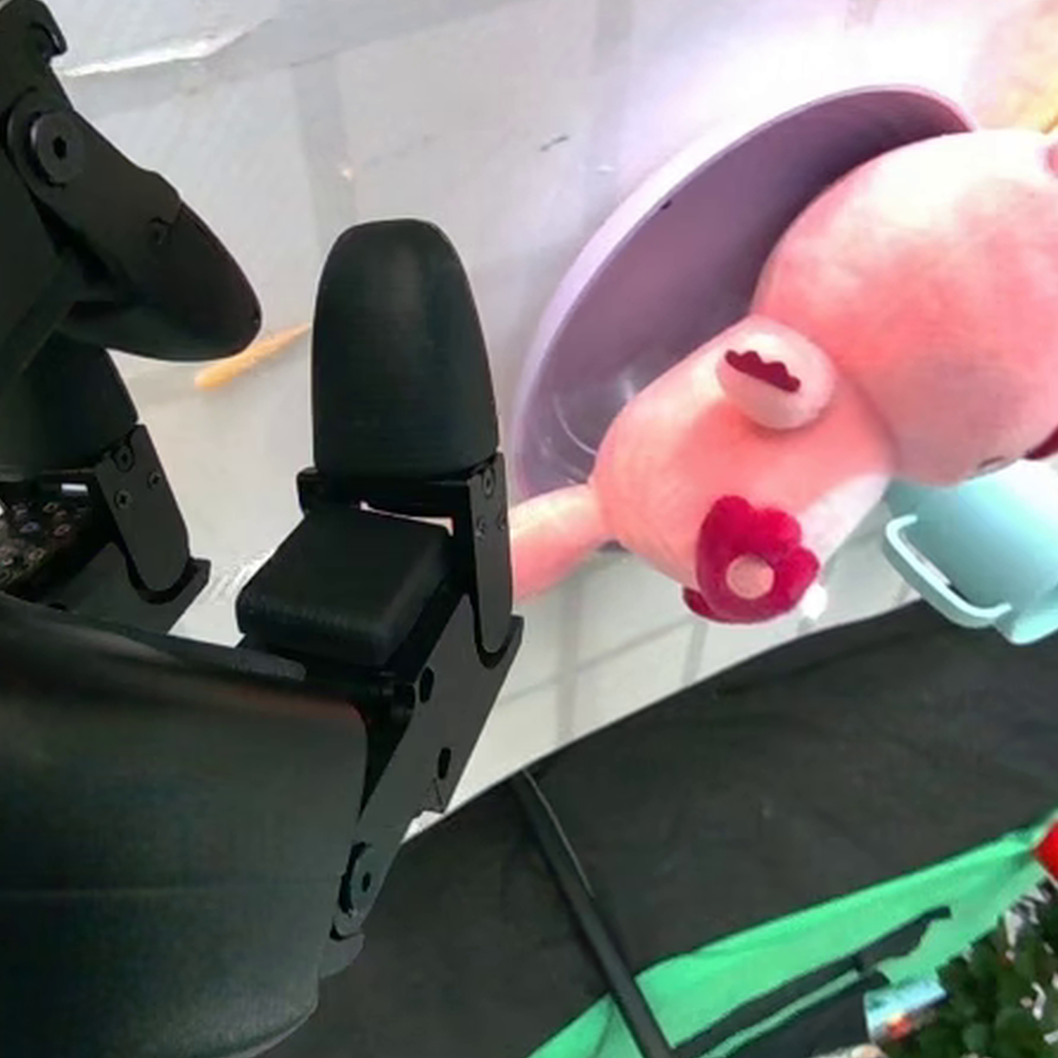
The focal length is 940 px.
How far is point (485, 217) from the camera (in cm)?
28.9
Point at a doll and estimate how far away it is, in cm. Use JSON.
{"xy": [883, 326], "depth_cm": 26.3}
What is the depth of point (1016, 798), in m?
0.897
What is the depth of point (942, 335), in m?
0.257
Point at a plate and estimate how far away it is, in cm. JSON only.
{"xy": [622, 304], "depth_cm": 32.8}
